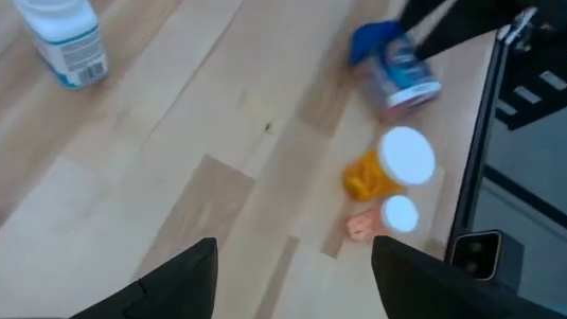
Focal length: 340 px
planar TCP move to the white cap at <405, 148>: Right: 9 cm, up: 0 cm.
the white cap at <405, 148> depth from viewpoint: 25 cm.
